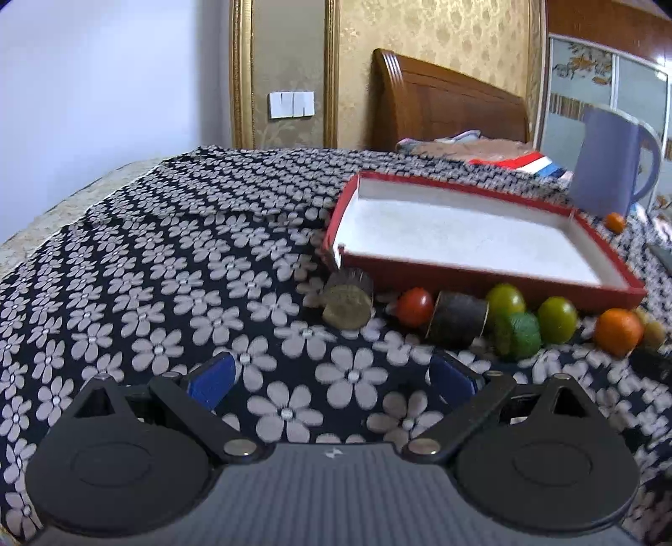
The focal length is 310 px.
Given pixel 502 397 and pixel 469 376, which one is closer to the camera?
pixel 502 397

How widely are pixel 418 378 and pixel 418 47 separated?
162.9 cm

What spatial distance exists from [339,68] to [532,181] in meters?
0.80

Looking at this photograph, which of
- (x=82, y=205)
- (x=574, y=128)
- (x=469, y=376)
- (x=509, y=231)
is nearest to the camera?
(x=469, y=376)

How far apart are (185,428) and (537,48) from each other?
3417mm

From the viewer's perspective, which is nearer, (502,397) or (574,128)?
(502,397)

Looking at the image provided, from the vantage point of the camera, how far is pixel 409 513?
0.04 meters

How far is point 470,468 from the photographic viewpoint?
50 mm

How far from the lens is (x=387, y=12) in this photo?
39.51 inches

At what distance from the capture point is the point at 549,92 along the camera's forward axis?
2.46 meters

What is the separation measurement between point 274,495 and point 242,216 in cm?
33.6

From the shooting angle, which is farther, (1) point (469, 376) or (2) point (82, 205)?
(2) point (82, 205)

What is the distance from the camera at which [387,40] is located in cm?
108.6

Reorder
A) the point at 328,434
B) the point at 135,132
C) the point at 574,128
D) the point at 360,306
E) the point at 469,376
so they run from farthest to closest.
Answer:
1. the point at 574,128
2. the point at 135,132
3. the point at 360,306
4. the point at 328,434
5. the point at 469,376

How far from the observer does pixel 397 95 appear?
1.13 meters

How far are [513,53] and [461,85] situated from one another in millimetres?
1075

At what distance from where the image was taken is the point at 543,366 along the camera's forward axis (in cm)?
16.3

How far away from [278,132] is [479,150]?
91.7cm

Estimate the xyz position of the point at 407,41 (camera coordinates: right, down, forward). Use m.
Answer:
(0.350, -1.127, 1.144)

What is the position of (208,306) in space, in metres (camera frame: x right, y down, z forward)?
(-0.091, 0.020, 0.217)

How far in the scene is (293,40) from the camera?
830mm

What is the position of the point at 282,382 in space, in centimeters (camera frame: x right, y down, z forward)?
(-2.8, 5.6, 16.4)

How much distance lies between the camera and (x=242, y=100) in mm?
830
